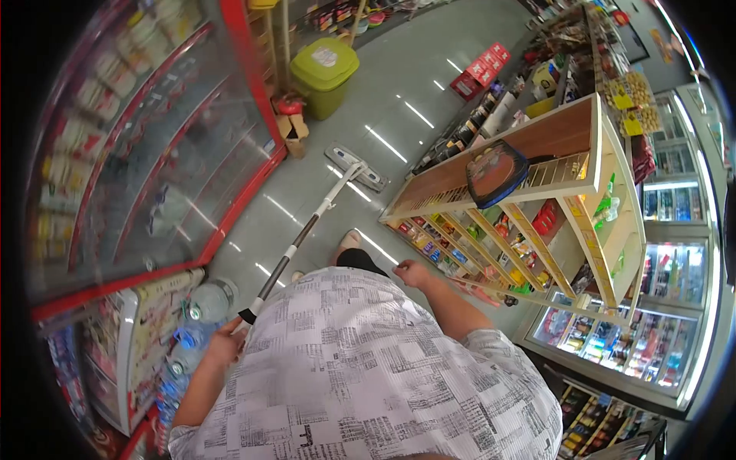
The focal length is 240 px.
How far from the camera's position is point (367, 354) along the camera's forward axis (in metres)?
0.245

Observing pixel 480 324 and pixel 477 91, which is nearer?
pixel 480 324

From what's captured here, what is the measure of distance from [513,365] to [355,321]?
23.8 centimetres

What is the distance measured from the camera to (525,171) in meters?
0.454

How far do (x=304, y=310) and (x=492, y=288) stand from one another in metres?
1.264

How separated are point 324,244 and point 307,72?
1046 millimetres

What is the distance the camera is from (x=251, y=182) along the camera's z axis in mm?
1220

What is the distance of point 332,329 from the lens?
0.939 feet

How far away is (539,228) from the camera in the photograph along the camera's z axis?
2.081ft

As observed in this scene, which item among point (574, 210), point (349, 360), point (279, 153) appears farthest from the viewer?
point (279, 153)

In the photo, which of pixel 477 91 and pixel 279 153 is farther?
pixel 477 91

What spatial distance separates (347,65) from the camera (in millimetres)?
982

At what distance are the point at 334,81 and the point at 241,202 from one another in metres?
0.919

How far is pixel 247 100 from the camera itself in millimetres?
696

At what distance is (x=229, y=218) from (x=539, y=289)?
1.800 metres

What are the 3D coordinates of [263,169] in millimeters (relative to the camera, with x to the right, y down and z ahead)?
(-710, -365, 1214)

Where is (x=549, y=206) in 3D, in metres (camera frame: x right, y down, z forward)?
(0.524, -0.080, 0.613)

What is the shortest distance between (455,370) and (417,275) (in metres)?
0.443

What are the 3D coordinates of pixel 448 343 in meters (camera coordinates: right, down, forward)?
(0.083, 0.146, 0.274)

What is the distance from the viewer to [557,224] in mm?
641

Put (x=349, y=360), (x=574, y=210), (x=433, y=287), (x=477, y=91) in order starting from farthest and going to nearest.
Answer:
(x=477, y=91), (x=433, y=287), (x=574, y=210), (x=349, y=360)

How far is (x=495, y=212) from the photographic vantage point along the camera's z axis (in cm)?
79.4

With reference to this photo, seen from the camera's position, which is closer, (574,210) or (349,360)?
(349,360)
